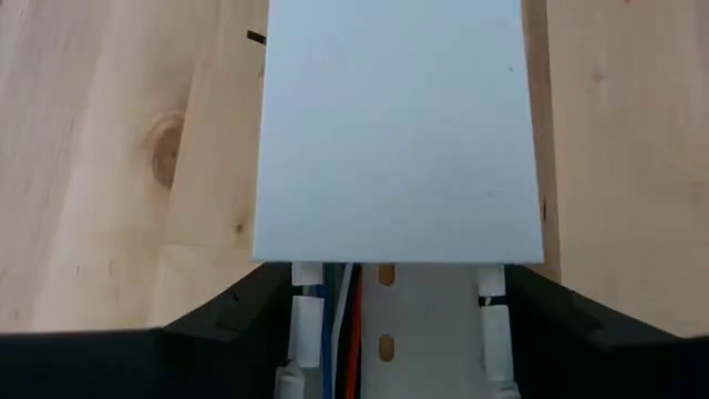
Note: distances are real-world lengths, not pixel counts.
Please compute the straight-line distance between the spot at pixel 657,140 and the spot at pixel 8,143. 21.3 centimetres
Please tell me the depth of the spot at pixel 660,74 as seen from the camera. 10.1 centimetres
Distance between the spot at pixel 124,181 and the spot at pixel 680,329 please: 17.0 centimetres
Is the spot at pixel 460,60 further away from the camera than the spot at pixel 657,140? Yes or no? No
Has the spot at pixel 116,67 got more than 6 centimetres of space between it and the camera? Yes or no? Yes
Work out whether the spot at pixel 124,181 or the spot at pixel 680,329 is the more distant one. The spot at pixel 124,181
